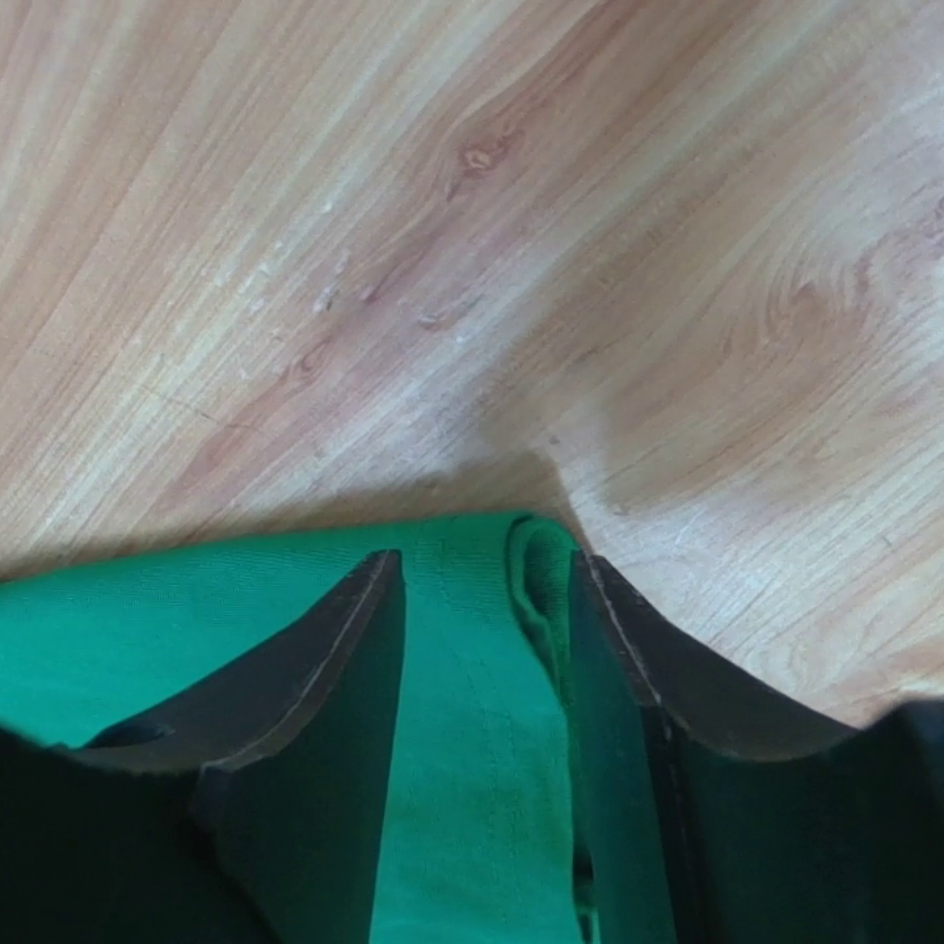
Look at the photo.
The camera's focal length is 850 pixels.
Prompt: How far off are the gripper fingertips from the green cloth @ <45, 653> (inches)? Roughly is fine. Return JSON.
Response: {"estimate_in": 6}

